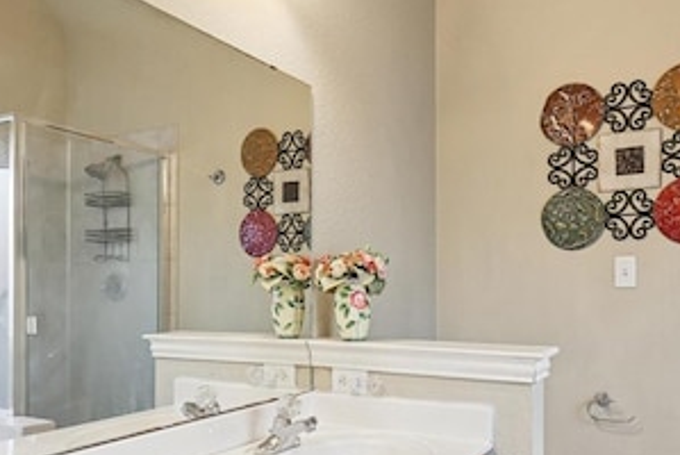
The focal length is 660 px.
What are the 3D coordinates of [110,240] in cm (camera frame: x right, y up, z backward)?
(-48, -3, -139)

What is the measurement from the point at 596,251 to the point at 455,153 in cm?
72

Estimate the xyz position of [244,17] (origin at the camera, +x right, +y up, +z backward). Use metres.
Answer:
(-0.26, 0.56, -1.87)

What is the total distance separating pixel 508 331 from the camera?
8.69ft

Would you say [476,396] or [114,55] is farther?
[476,396]

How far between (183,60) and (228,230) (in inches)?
17.1

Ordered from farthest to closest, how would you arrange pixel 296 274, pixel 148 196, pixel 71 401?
pixel 296 274, pixel 148 196, pixel 71 401

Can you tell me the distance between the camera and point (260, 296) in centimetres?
188

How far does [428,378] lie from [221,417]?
567mm

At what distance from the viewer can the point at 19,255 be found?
1202 mm

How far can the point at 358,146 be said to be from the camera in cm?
232

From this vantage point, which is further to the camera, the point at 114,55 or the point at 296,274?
the point at 296,274

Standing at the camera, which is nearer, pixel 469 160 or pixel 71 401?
pixel 71 401

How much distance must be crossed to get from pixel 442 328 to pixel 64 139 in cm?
189

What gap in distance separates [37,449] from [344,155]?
1356 mm

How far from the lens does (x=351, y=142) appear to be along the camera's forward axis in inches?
89.7

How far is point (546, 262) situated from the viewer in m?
2.59

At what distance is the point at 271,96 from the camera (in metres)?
1.93

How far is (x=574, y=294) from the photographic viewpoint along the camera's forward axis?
253 cm

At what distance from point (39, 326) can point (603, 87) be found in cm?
216

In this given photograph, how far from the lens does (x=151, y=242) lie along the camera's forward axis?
1.50m

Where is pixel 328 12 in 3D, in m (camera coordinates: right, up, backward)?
(-0.03, 0.68, -2.22)

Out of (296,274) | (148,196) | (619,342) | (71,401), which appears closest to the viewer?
(71,401)
